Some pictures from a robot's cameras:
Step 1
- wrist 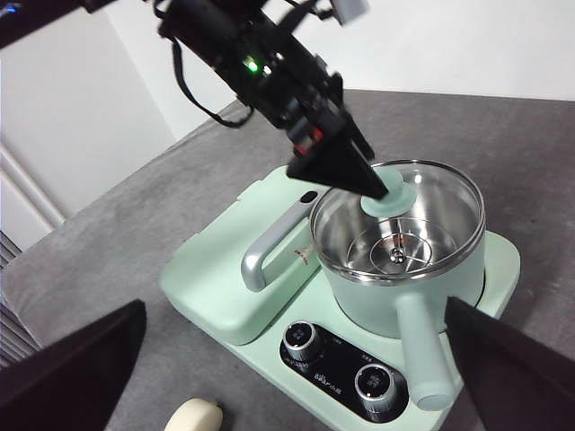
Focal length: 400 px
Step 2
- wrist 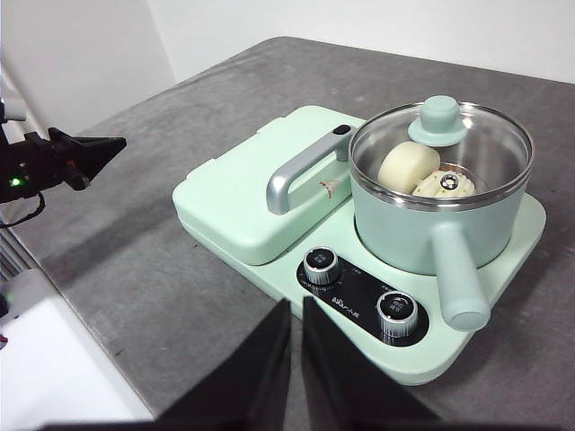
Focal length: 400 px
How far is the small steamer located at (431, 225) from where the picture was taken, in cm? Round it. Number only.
33
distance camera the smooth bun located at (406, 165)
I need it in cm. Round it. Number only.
39
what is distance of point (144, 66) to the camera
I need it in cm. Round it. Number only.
152
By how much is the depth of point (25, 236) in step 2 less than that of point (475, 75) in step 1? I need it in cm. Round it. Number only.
13
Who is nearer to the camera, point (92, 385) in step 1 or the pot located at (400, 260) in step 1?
point (92, 385) in step 1
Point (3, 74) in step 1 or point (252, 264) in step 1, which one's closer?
point (252, 264) in step 1
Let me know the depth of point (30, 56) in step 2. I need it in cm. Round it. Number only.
125
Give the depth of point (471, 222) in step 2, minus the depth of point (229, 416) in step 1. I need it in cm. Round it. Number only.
-10
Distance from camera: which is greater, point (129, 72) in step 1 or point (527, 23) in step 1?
point (129, 72) in step 1
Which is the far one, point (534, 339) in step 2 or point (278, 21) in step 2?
point (278, 21) in step 2
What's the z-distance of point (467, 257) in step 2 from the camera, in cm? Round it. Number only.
31
